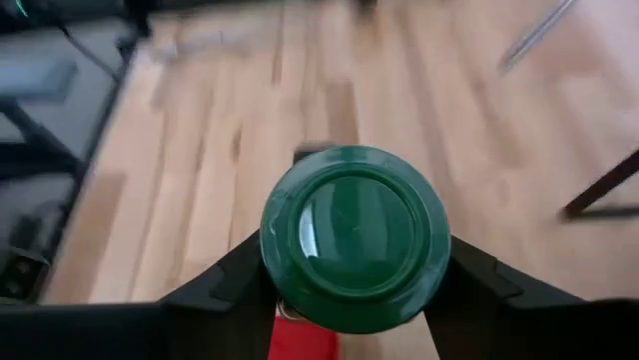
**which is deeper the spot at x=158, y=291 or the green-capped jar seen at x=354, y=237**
spot at x=158, y=291

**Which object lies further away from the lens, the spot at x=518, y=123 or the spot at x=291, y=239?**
spot at x=518, y=123

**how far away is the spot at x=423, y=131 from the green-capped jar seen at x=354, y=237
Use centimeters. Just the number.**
30.1

